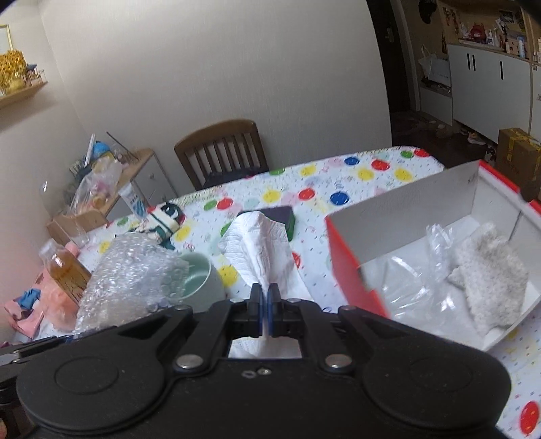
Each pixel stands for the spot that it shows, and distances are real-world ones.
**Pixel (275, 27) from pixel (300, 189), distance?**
34.4 in

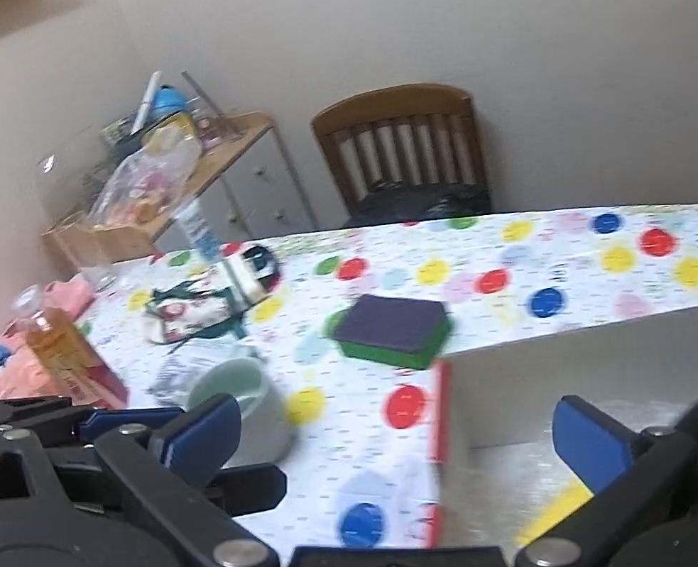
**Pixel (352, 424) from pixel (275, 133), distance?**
42.9 in

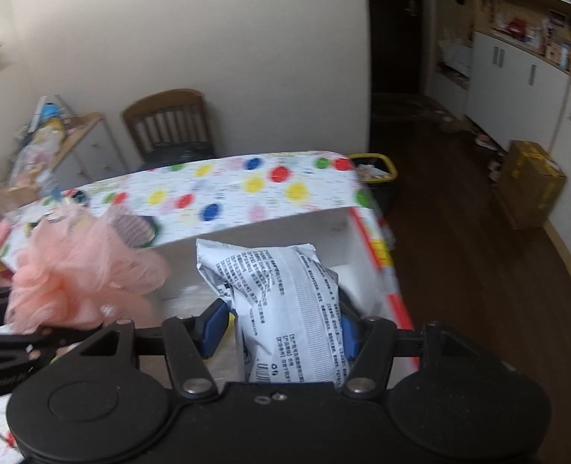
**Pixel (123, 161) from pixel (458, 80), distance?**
101.9 in

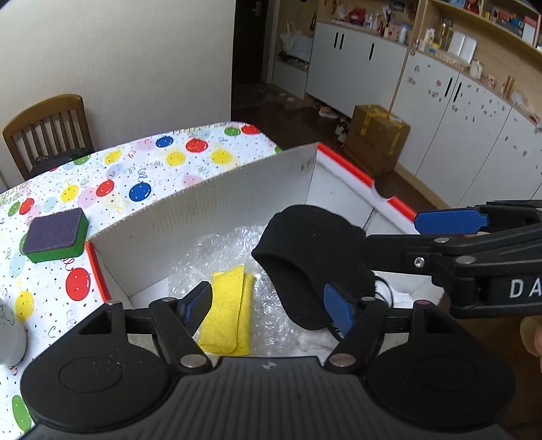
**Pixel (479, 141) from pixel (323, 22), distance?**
63.6 in

